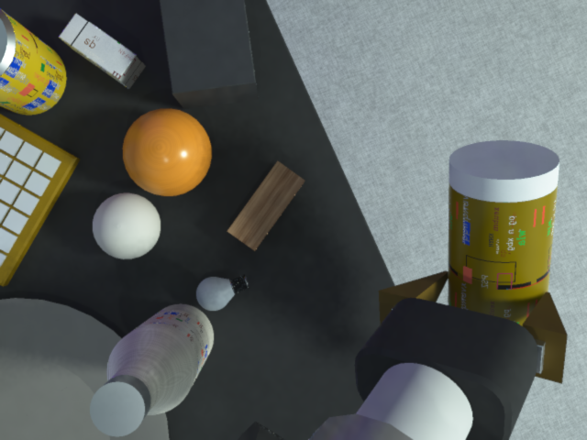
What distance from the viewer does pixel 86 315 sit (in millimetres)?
568

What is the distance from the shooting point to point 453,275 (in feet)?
1.473

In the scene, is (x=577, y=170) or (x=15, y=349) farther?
(x=577, y=170)

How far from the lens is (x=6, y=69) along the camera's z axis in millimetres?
470

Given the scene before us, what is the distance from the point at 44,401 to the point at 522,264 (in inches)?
16.70

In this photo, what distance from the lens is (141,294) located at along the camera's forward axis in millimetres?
588

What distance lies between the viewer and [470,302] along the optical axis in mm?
441

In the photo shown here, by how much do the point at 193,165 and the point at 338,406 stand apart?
0.254 m

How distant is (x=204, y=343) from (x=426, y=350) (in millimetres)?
216

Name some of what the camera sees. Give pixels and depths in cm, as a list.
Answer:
- bottle (152, 368): 40.5 cm
- bulb (219, 291): 56.2 cm
- ball (127, 225): 53.2 cm
- box (102, 50): 54.9 cm

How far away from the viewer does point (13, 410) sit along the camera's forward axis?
58.0 centimetres

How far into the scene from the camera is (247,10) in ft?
1.944

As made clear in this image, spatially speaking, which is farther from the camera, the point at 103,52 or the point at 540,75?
the point at 540,75

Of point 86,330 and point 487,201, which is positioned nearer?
point 487,201

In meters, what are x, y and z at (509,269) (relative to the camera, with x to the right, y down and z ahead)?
(0.138, 0.031, 0.418)

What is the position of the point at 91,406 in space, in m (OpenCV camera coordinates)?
(-0.111, 0.102, 0.357)

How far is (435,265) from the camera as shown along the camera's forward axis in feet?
4.548

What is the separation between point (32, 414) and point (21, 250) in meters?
0.147
